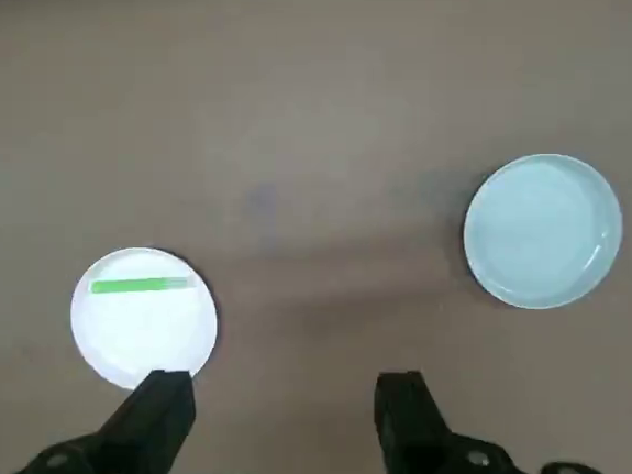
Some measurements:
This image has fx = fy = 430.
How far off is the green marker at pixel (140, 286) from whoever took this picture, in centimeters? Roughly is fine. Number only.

53

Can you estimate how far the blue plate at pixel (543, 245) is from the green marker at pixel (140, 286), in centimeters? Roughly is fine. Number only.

50

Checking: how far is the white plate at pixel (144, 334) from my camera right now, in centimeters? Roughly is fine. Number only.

53

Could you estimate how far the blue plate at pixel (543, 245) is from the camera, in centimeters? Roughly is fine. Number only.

51

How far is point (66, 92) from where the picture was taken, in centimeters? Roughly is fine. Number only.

51

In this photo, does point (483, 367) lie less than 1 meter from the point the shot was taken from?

Yep

